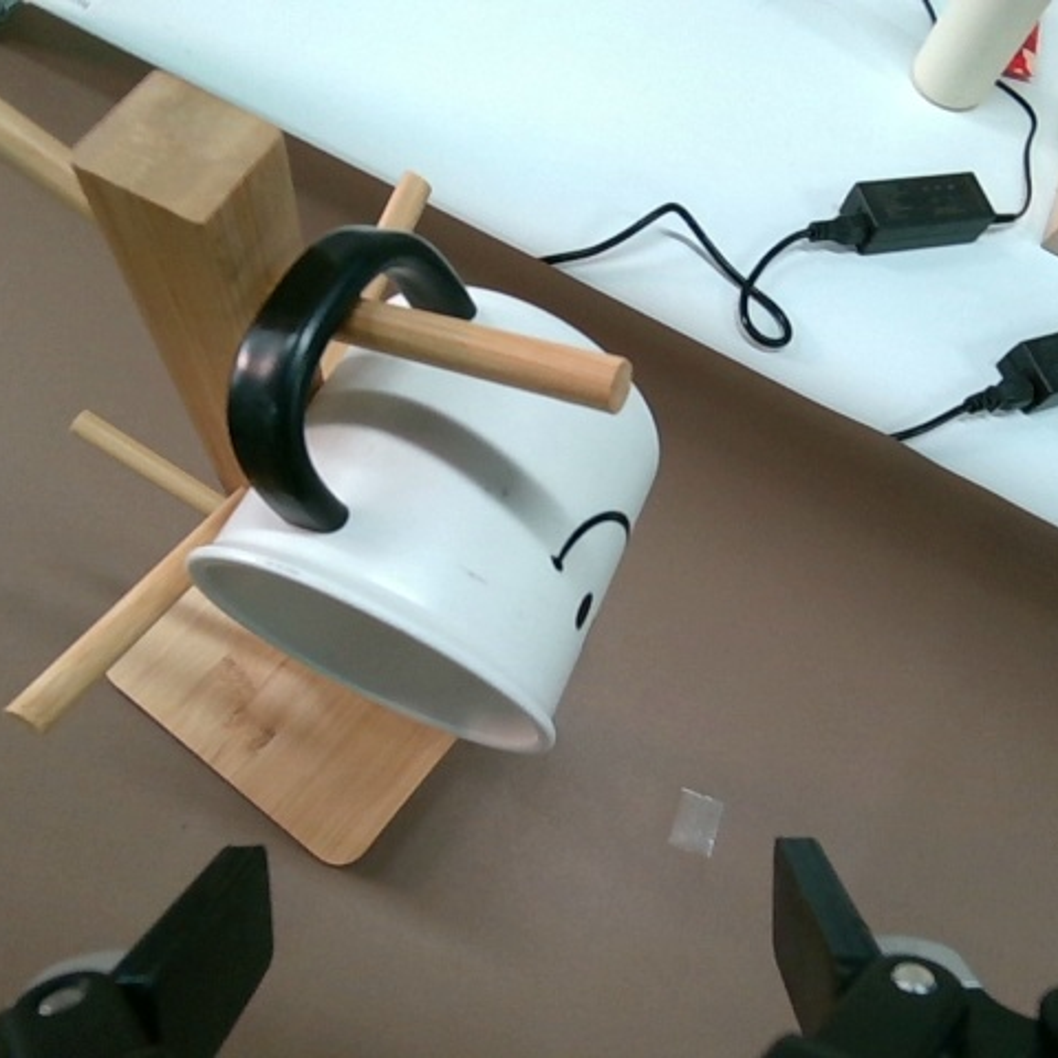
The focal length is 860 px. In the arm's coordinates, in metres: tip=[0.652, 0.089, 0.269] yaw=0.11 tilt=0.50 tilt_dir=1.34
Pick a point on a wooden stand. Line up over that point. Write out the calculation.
Wooden stand: pixel (184, 186)
Going straight down, the gripper lands at: (465, 872)
Gap right in the picture ≈ -0.063 m
Gap up in the picture ≈ 0.103 m
Picture right, in the arm's axes = (cos(yaw), sin(yaw)) = (cos(0.11), sin(0.11)) = (0.994, 0.110)
Picture up, in the arm's axes = (-sin(yaw), cos(yaw)) = (-0.110, 0.994)
Move = gap right × picture right + gap up × picture up = -0.063 × (0.994, 0.110) + 0.103 × (-0.110, 0.994) = (-0.074, 0.095) m
New position = tip + move = (0.652, 0.089) + (-0.074, 0.095) = (0.578, 0.184) m
Length of the move = √((-0.074)² + 0.095²) = 0.120 m
Lined up to begin with (within 0.02 m)? 0.120 ≥ 0.02, so no
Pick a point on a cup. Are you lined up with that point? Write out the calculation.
Cup: pixel (428, 534)
Going straight down, the gripper lands at: (465, 872)
Gap right in the picture ≈ -0.021 m
Gap up in the picture ≈ 0.061 m
Picture right, in the arm's axes = (cos(yaw), sin(yaw)) = (cos(0.11), sin(0.11)) = (0.994, 0.110)
Picture up, in the arm's axes = (-sin(yaw), cos(yaw)) = (-0.110, 0.994)
Move = gap right × picture right + gap up × picture up = -0.021 × (0.994, 0.110) + 0.061 × (-0.110, 0.994) = (-0.028, 0.058) m
New position = tip + move = (0.652, 0.089) + (-0.028, 0.058) = (0.624, 0.147) m
Length of the move = √((-0.028)² + 0.058²) = 0.064 m
Lined up (within 0.02 m)? 0.064 ≥ 0.02, so no
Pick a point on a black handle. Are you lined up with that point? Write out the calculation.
Black handle: pixel (316, 296)
Going straight down, the gripper lands at: (465, 872)
Gap right in the picture ≈ -0.041 m
Gap up in the picture ≈ 0.089 m
Picture right, in the arm's axes = (cos(yaw), sin(yaw)) = (cos(0.11), sin(0.11)) = (0.994, 0.110)
Picture up, in the arm's axes = (-sin(yaw), cos(yaw)) = (-0.110, 0.994)
Move = gap right × picture right + gap up × picture up = -0.041 × (0.994, 0.110) + 0.089 × (-0.110, 0.994) = (-0.051, 0.084) m
New position = tip + move = (0.652, 0.089) + (-0.051, 0.084) = (0.601, 0.173) m
Length of the move = √((-0.051)² + 0.084²) = 0.098 m
Lined up (within 0.02 m)? 0.098 ≥ 0.02, so no
